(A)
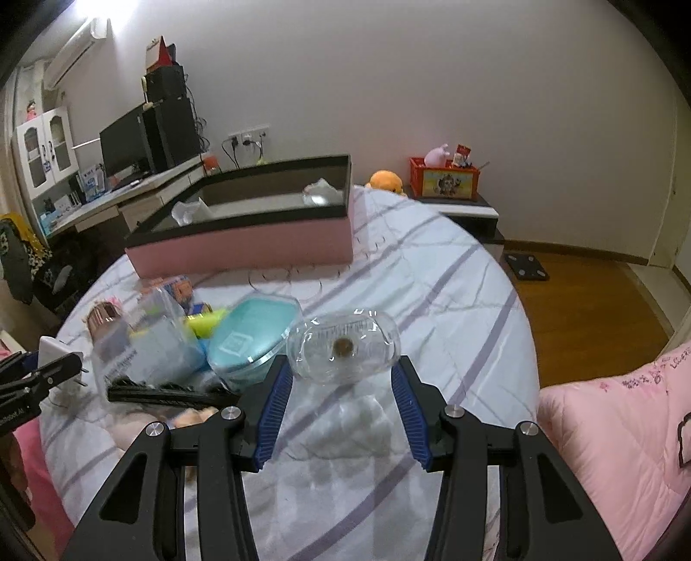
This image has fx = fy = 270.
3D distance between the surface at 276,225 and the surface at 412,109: 126 cm
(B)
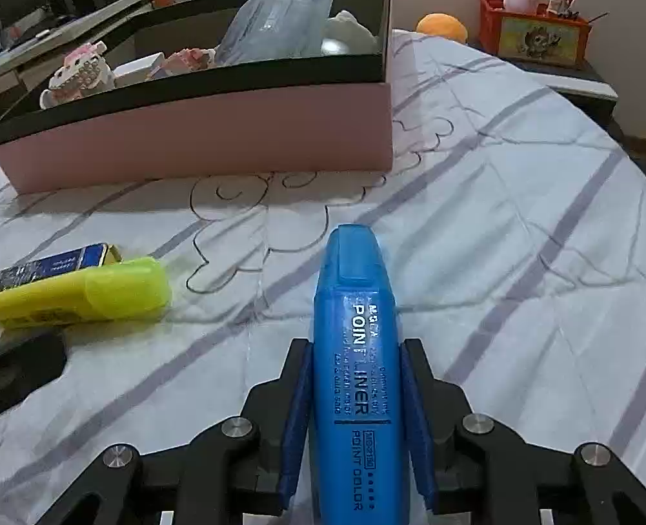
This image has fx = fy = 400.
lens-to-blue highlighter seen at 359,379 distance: 10 cm
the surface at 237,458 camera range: 7 cm
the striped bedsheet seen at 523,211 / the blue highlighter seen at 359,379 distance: 10 cm
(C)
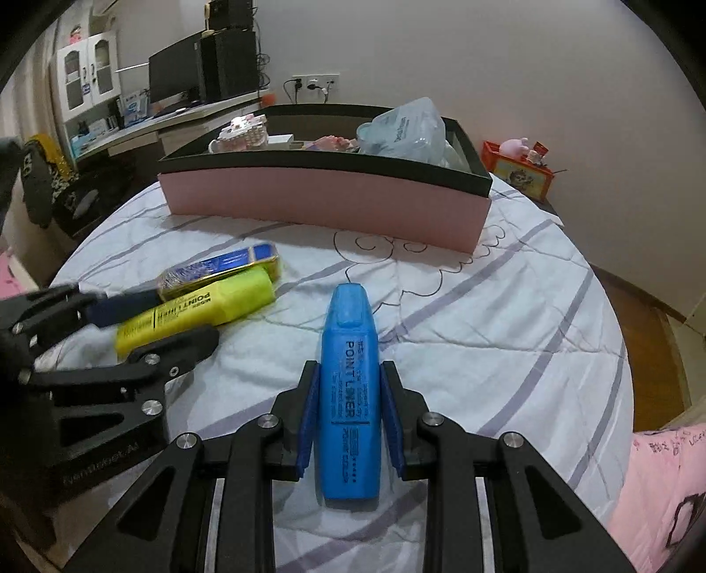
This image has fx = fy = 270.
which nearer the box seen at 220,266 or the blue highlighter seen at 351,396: the blue highlighter
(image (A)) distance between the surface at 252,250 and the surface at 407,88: 129 cm
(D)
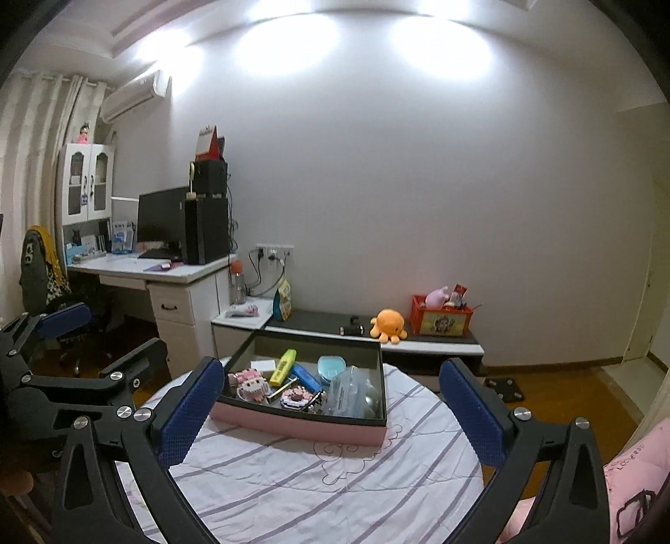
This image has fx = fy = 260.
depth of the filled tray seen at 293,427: 33 cm
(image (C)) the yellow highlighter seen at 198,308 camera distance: 13 cm
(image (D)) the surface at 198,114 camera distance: 134 cm
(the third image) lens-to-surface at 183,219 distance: 21 cm
